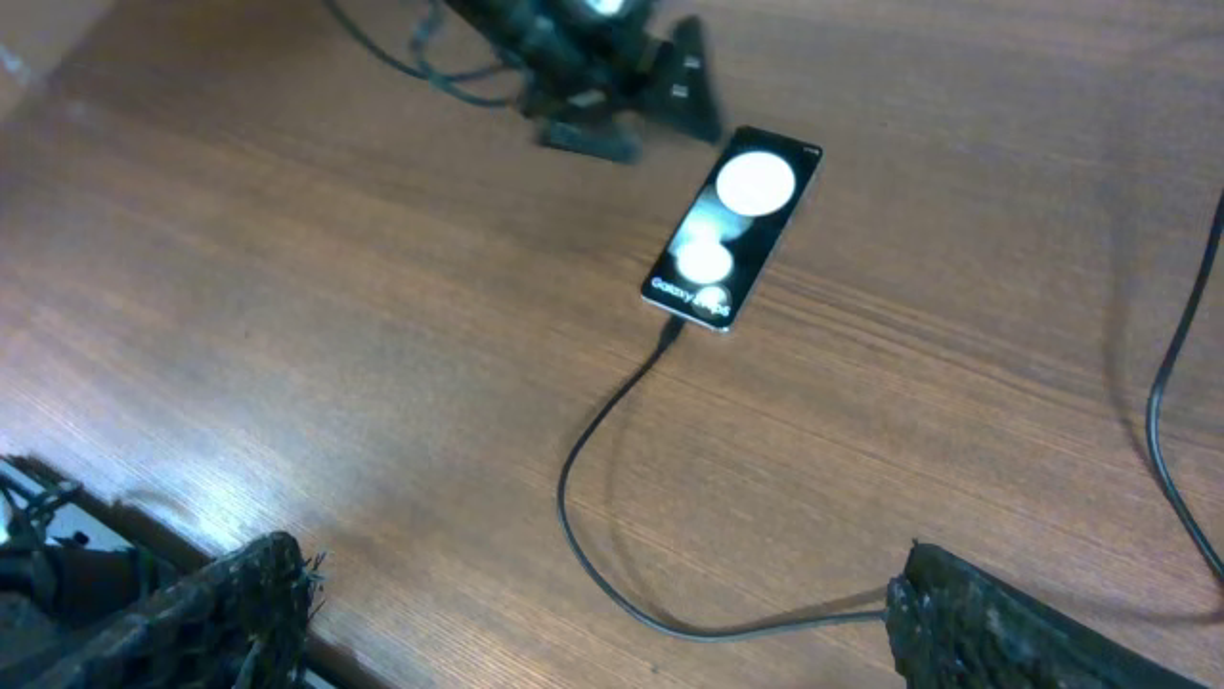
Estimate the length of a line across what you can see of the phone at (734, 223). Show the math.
Actual span ≈ 6.8 cm
Edges: (694, 202), (773, 245)
Apparent span = √((773 - 694)² + (245 - 202)²) = 90 px
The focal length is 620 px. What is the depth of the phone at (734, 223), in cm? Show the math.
Depth = focal length × actual span / apparent span = 620 × 6.8 / 90 = 46.8 cm
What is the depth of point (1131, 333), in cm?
37.4
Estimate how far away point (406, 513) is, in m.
0.420
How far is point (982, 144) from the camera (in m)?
0.447
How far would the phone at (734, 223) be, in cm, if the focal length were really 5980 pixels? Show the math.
Depth = focal length × actual span / apparent span = 5980 × 6.8 / 90 = 451.8 cm
